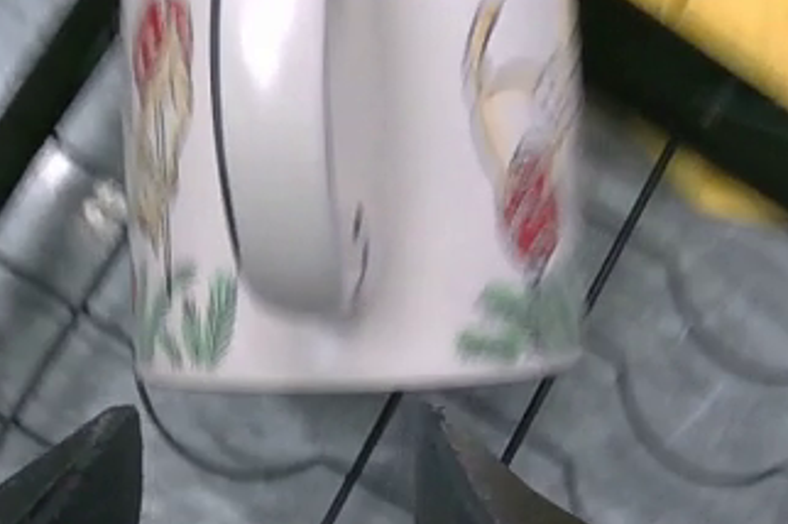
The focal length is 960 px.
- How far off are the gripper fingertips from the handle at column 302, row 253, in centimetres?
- Estimated at 2.9cm.
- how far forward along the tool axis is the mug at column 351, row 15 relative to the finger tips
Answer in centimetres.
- 6.6cm forward.
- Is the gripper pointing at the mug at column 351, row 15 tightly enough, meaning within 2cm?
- no
